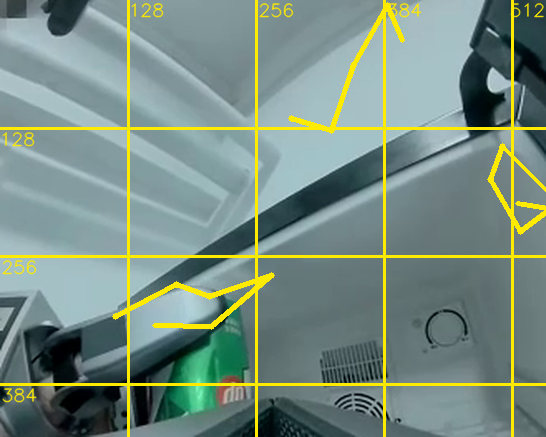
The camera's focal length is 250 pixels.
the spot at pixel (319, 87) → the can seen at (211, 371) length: 1.252 metres
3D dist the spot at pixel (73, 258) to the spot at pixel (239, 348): 0.895 metres
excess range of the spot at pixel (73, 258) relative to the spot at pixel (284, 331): 0.390 metres
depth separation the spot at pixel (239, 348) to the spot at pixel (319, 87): 1.002 metres
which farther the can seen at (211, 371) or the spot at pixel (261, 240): the spot at pixel (261, 240)
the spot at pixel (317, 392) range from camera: 0.275 metres
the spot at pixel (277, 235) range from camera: 0.150 metres
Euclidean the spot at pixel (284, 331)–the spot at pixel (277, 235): 0.241 metres
